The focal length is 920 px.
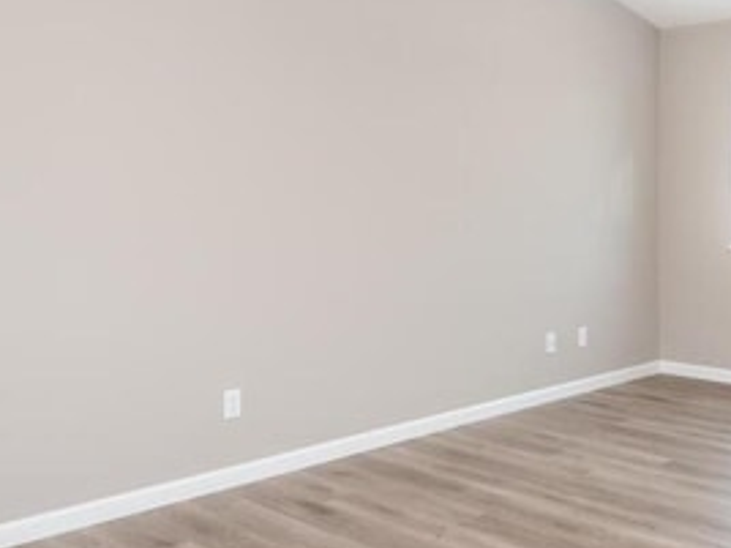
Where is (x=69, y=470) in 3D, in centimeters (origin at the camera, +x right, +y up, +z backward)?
(-104, -70, -371)

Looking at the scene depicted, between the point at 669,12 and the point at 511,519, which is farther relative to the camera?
the point at 669,12

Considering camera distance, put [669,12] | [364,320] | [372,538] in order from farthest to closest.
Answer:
[669,12]
[364,320]
[372,538]

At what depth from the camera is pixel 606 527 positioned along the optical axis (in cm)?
333

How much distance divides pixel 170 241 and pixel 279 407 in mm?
902

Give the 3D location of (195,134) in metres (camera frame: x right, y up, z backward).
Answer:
(-0.67, 0.58, -3.89)

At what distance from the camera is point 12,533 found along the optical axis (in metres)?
3.58

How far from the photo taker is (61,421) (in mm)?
3682

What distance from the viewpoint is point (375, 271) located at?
450 centimetres

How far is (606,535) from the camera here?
3.25 m

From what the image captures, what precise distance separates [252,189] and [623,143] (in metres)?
2.69

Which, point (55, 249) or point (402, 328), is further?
point (402, 328)

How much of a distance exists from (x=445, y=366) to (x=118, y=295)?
1765 millimetres

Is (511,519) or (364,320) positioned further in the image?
(364,320)

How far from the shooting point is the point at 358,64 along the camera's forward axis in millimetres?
4351

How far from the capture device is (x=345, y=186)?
437cm

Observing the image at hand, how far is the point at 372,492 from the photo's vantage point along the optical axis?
12.8 ft

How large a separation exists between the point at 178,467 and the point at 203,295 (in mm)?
690

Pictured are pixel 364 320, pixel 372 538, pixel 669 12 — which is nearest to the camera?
pixel 372 538

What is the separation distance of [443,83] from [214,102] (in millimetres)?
1281

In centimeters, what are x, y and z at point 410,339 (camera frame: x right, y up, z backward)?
(25, -32, -467)

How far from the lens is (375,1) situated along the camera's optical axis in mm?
4383

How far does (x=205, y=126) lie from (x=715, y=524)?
2542 millimetres
